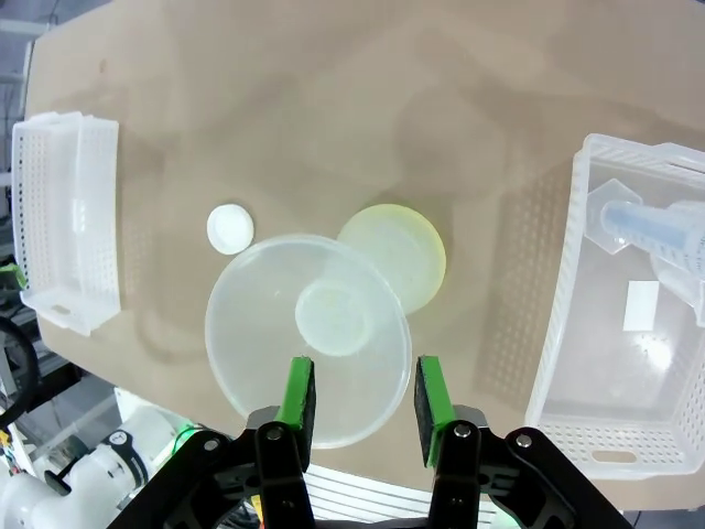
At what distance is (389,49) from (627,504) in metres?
0.59

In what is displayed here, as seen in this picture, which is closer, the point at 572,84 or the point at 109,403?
the point at 572,84

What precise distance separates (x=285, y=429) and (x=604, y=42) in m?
0.39

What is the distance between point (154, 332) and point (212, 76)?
13.44 inches

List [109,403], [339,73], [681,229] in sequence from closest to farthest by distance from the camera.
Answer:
1. [681,229]
2. [339,73]
3. [109,403]

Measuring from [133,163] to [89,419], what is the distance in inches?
94.97

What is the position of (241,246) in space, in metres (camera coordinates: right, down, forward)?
(-0.121, -0.027, 0.413)

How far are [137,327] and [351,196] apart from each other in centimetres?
37.0

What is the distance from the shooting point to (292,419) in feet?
0.35

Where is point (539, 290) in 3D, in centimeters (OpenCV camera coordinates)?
(17.1, 1.7, 34.4)

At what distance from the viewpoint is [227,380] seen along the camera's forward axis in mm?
187

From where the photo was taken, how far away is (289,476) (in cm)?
8.4

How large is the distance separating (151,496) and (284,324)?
14.9 centimetres

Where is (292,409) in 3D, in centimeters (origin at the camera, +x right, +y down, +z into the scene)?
(-1.9, 4.1, 11.3)

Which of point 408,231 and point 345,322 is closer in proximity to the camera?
point 345,322

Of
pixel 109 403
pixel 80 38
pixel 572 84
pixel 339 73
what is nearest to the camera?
pixel 572 84

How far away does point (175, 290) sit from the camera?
467 millimetres

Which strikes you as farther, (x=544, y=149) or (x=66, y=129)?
(x=66, y=129)

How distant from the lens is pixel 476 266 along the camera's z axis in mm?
356

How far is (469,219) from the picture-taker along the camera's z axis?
13.72 inches

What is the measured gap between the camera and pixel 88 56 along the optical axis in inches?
16.82

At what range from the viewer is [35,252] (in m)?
0.51

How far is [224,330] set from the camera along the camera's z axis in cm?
18.7
